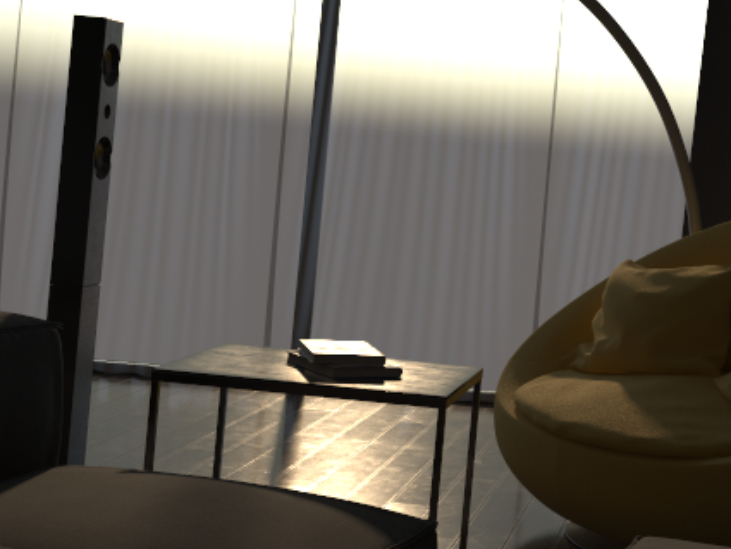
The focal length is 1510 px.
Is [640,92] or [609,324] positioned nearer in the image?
[609,324]

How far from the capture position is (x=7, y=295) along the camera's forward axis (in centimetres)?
663

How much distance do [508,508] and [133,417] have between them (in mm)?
1669

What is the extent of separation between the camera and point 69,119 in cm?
343

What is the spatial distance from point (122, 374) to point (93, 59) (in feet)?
11.0

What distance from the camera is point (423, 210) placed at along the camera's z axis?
639 cm

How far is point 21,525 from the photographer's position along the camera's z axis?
8.04ft

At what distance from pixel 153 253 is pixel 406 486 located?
2107 millimetres

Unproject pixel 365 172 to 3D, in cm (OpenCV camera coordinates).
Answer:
(0, -42, 639)

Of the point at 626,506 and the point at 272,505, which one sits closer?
the point at 272,505

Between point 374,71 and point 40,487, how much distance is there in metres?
3.89

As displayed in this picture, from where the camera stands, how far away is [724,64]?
580cm

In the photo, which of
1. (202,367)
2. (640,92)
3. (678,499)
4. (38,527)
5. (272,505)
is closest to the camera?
(38,527)

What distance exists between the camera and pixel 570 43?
6208mm

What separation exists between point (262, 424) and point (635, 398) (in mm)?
1968

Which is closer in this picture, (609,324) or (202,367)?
(202,367)

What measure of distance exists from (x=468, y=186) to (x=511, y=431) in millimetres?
2186

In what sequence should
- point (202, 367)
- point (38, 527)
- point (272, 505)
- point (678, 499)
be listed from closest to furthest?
point (38, 527) < point (272, 505) < point (202, 367) < point (678, 499)

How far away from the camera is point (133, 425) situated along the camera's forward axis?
5.54 meters

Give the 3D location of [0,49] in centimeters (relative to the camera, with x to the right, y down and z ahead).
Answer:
(-146, -93, 655)

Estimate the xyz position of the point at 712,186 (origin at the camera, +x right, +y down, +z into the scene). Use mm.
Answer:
(1352, -339, 5840)

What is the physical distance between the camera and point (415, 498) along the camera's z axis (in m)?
4.66

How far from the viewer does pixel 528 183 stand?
6.29 meters
